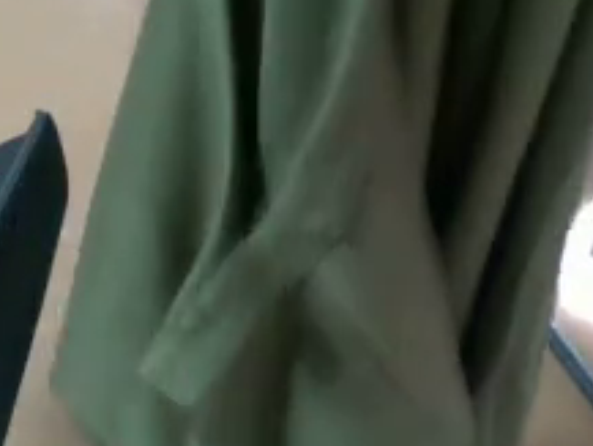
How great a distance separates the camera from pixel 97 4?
46.09 inches

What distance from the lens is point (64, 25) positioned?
1154 mm

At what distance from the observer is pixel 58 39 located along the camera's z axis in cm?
114.0

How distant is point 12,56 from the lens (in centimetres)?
112.6
